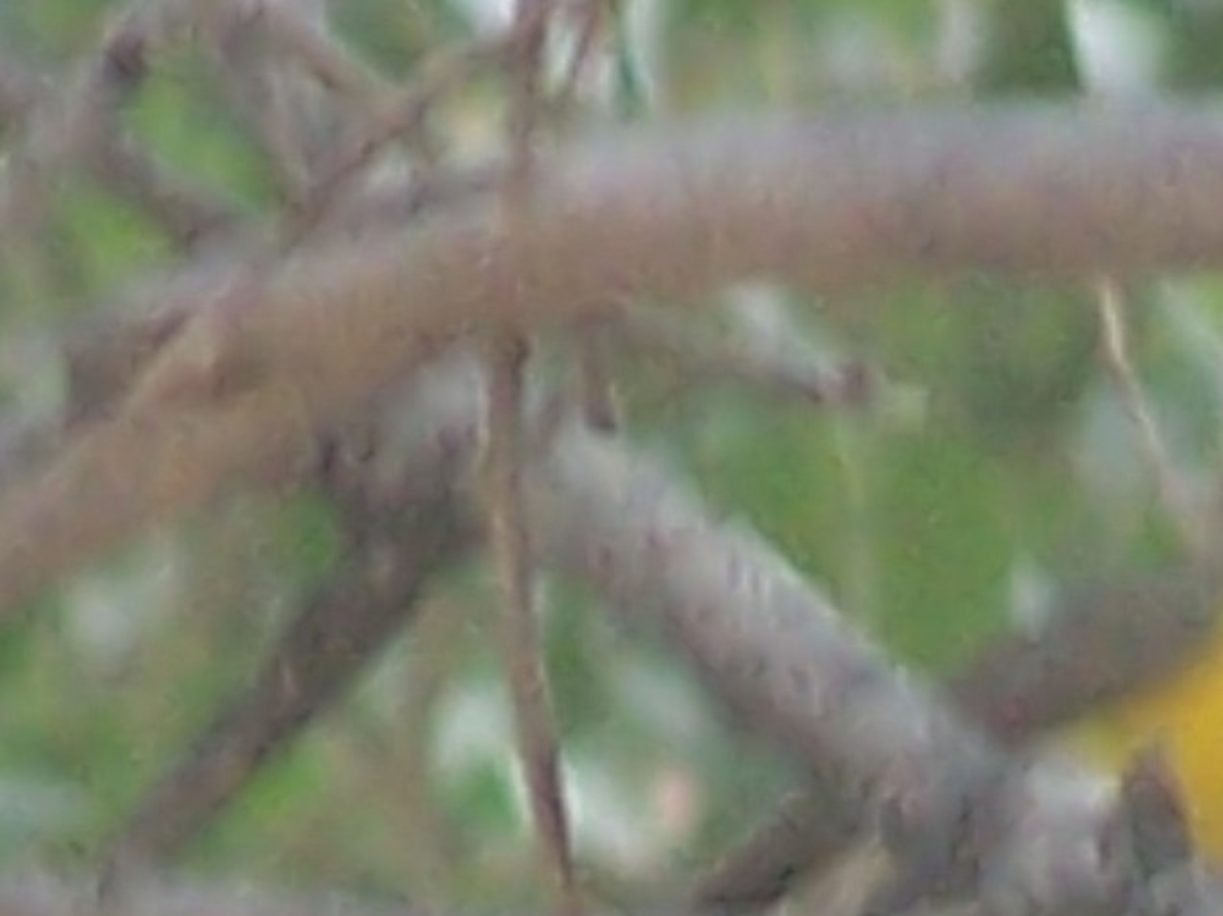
What is the true 3D distance from the spot at pixel (406, 258) to the pale twig seen at (1143, 409) in cm? No need to be exact. Tell me briefly.
The distance is about 24 centimetres.
What is the true 3D distance from the spot at pixel (490, 834) to the spot at pixel (308, 265) in cm? No need to be exact. Tell me briefly.
The distance is about 31 centimetres.
Compare the depth of the spot at pixel (406, 258) and the pale twig seen at (1143, 409). Which is farther? Tell me briefly.
Farther: the pale twig seen at (1143, 409)
